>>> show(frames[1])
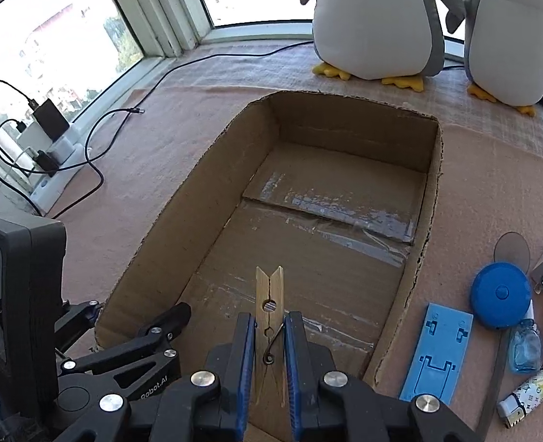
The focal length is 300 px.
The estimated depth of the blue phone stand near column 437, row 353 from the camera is 6.3in.
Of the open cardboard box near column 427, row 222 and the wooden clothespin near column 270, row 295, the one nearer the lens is the wooden clothespin.
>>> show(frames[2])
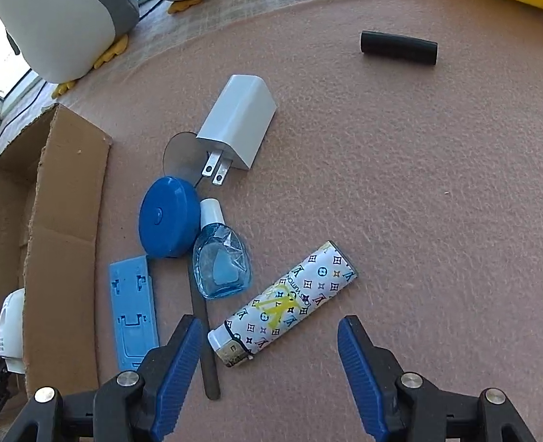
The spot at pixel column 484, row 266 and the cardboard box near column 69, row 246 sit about 9.9in from each other.
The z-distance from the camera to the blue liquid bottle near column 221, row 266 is 5.9in.
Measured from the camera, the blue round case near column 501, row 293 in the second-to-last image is 6.3in away.
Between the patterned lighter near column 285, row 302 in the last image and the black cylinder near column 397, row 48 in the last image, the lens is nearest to the patterned lighter.
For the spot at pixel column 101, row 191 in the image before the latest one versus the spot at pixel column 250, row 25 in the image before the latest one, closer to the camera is the spot at pixel column 101, row 191 in the image before the latest one.
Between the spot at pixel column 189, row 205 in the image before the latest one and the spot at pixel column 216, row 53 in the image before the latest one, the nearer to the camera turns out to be the spot at pixel column 189, row 205 in the image before the latest one.
